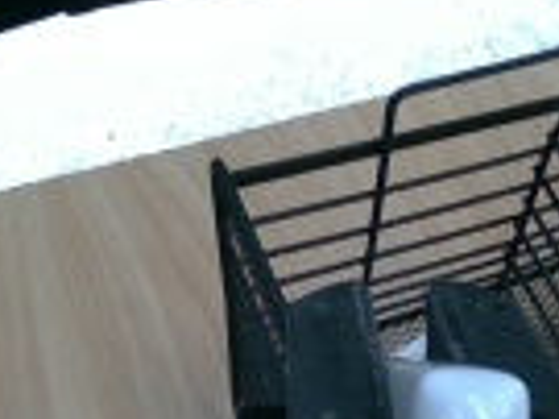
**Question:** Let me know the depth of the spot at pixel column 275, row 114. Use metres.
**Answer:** 1.4

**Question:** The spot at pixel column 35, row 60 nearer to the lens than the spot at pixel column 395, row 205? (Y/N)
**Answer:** N.

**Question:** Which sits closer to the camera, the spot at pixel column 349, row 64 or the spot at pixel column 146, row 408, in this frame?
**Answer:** spot at pixel column 146, row 408

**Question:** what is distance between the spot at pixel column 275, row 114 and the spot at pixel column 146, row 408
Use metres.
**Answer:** 1.0

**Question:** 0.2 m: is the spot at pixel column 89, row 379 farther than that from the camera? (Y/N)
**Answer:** Y.

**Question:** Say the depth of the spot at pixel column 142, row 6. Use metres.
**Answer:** 1.5

